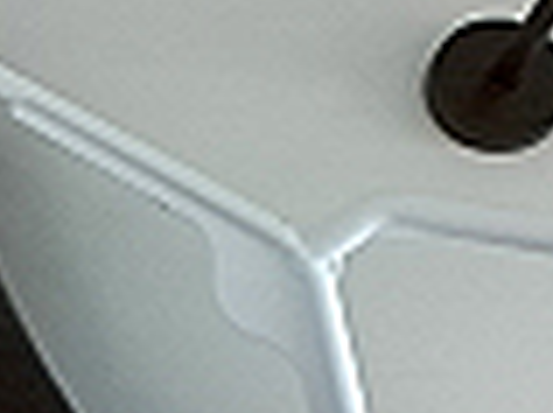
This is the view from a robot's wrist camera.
> Distance of the spot at pixel (94, 17) from the lens? Spell it out.
Eight inches
> How far off is the spot at pixel (80, 367) from whoever took this picture? Spell it out.
Seven inches
> How far is the spot at pixel (535, 136) from me, looking through this camera? Spell it out.
Seven inches
> From the camera, how far is the spot at pixel (472, 409)? Spell it out.
Seven inches
